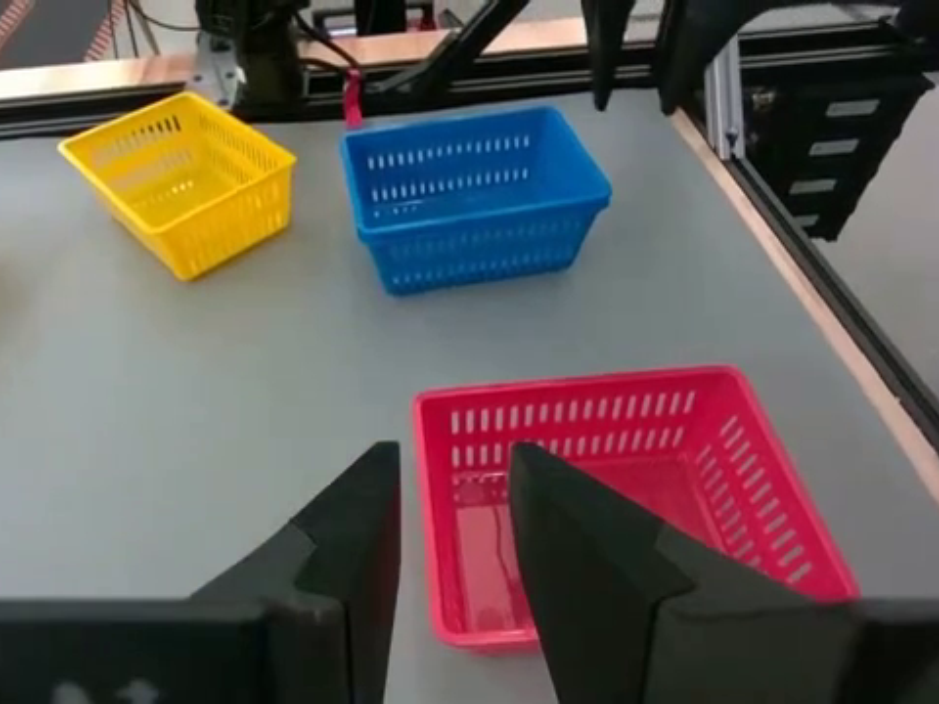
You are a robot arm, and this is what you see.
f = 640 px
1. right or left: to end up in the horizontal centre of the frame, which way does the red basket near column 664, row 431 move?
left
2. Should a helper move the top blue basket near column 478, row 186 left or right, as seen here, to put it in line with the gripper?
left
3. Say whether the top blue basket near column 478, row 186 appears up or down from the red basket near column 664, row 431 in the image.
up
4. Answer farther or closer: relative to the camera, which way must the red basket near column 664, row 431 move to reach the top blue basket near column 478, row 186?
farther
